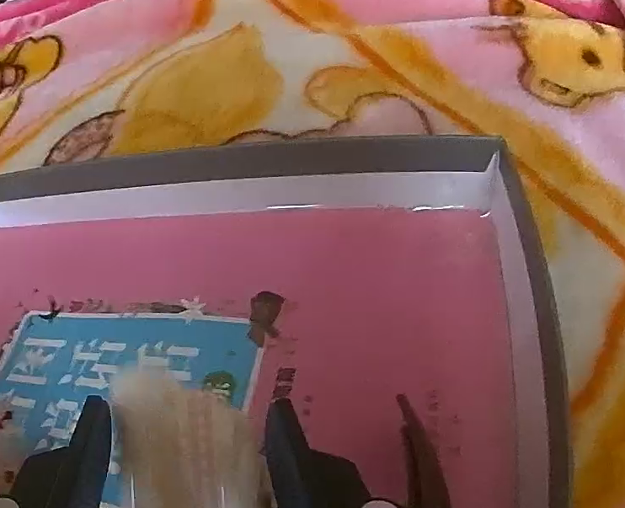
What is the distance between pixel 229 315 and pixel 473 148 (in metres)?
0.125

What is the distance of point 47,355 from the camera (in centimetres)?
20.4

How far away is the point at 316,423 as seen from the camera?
0.172 meters

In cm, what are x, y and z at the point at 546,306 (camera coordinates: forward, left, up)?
(15.5, -7.7, -1.5)

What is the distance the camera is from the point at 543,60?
29.0cm

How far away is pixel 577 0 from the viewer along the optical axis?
0.311 meters

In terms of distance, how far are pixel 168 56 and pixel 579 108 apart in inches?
12.15

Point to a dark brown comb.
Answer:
[423,466]

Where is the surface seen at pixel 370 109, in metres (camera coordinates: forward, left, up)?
(0.294, -0.036, 0.083)

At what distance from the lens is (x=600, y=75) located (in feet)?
0.908

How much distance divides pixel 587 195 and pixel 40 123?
1.236 feet

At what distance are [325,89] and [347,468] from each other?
0.264 meters

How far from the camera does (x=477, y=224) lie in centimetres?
22.4

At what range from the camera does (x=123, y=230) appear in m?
0.255

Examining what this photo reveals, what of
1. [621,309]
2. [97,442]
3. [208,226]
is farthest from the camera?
[208,226]

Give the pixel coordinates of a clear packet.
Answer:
(191, 491)

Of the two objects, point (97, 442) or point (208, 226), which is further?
point (208, 226)

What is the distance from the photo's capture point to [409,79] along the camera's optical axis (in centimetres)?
30.6

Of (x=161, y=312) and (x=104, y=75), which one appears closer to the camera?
(x=161, y=312)
